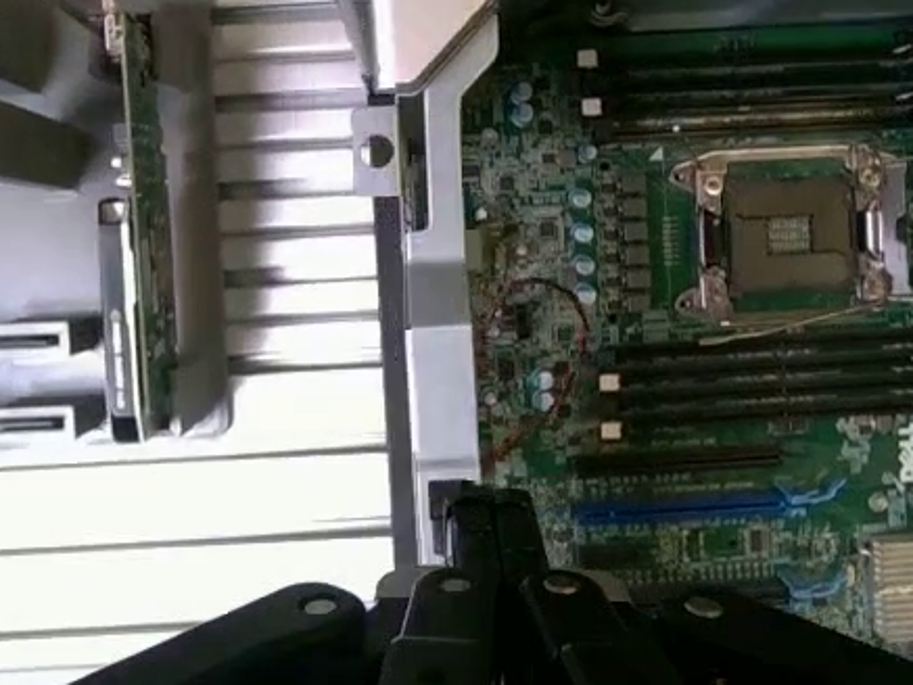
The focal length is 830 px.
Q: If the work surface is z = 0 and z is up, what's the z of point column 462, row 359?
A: ~0.169 meters.
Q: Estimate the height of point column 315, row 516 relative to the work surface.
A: ~0.000 meters.
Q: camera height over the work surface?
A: ~0.379 meters.
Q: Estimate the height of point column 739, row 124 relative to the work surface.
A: ~0.020 meters.
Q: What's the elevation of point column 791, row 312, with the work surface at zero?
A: ~0.019 meters.
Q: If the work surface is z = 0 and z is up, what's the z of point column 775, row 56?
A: ~0.020 meters.
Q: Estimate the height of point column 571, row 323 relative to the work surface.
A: ~0.018 meters.
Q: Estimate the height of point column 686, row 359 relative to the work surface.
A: ~0.020 meters.
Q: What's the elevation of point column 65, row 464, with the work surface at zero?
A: ~0.000 meters.
